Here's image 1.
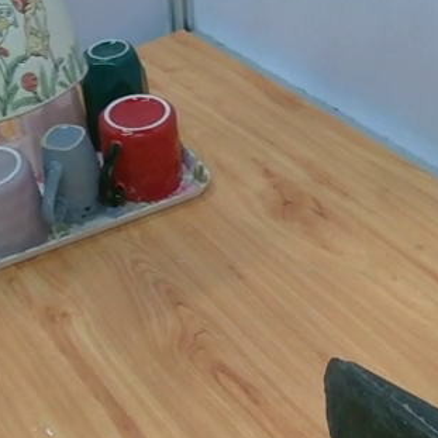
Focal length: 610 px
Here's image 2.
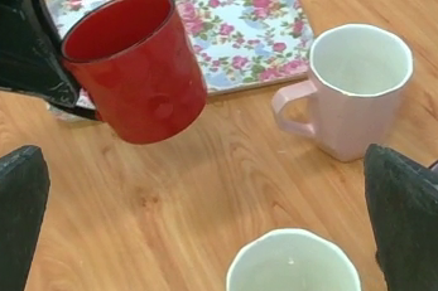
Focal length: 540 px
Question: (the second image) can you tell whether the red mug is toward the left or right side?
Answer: Left.

